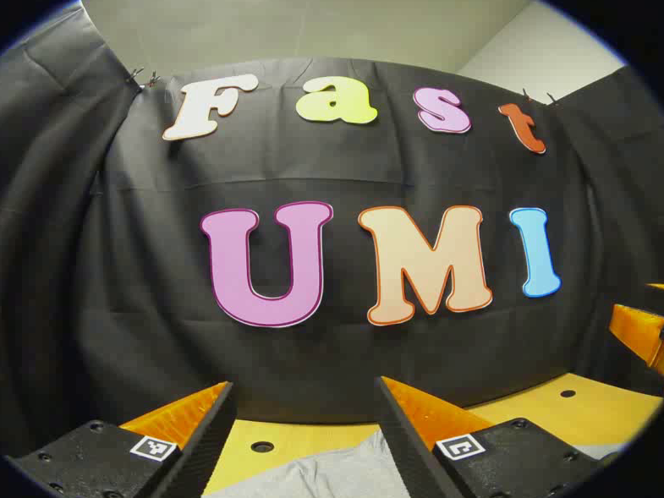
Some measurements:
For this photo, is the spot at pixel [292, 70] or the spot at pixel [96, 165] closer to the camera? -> spot at pixel [96, 165]
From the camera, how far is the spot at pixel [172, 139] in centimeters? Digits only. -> 64.0
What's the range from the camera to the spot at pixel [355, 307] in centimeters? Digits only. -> 59.4
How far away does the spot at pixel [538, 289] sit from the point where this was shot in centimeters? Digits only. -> 61.7
